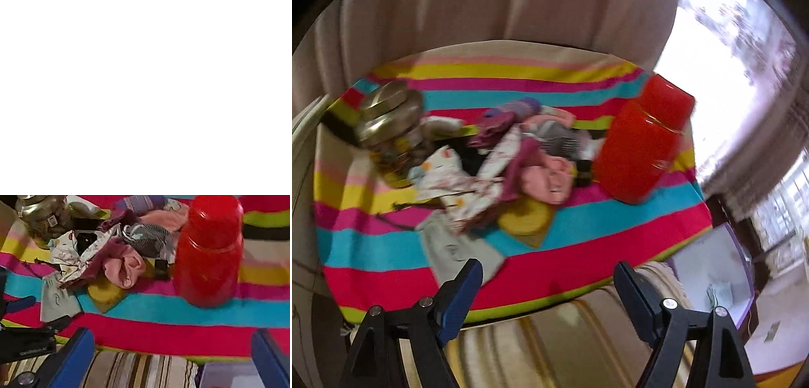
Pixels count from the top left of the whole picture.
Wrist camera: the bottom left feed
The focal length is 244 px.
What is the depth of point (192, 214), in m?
0.36
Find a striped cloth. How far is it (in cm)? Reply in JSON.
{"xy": [208, 325], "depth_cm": 47.7}
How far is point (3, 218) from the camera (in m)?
0.57
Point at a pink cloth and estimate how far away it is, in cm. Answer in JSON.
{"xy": [126, 264], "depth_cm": 51.2}
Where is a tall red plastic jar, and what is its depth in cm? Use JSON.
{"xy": [208, 250], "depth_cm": 38.2}
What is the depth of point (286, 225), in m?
0.59
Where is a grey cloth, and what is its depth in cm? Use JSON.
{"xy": [56, 300], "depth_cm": 51.2}
